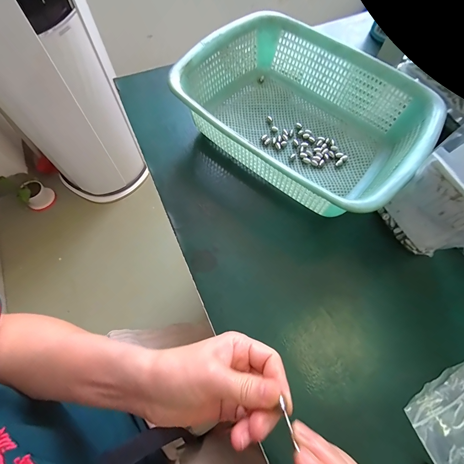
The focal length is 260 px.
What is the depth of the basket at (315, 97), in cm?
34.6
